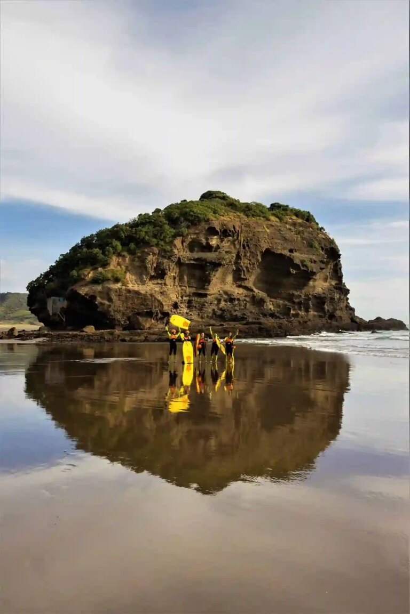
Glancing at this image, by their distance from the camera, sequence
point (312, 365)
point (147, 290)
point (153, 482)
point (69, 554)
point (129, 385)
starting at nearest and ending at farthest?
point (69, 554) < point (153, 482) < point (129, 385) < point (312, 365) < point (147, 290)

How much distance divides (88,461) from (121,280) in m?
40.6

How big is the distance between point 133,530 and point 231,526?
82cm

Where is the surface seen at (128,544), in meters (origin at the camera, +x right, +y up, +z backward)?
(-0.58, -1.83, -3.47)

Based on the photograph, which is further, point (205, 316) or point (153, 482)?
point (205, 316)

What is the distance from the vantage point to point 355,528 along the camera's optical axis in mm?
3834

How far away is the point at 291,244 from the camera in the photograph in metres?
60.3

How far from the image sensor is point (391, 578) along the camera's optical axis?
10.2ft

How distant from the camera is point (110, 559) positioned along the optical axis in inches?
128

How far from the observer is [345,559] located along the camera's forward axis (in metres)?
3.35

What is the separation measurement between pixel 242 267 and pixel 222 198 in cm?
1427

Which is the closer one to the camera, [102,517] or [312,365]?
[102,517]

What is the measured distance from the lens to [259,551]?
342 centimetres

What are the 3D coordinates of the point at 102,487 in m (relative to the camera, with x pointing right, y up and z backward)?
(-1.05, -1.85, -4.62)

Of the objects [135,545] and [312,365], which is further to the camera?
[312,365]

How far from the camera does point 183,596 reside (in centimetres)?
286

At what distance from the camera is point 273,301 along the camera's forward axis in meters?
57.9

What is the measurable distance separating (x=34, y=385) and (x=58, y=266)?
138ft

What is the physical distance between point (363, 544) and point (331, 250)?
6408 centimetres

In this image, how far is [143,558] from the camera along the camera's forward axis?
3.28m

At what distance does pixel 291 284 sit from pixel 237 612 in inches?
2290

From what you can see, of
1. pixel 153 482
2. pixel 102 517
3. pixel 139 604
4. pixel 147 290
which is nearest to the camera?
pixel 139 604

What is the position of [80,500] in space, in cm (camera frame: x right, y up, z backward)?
(-118, -184, -427)
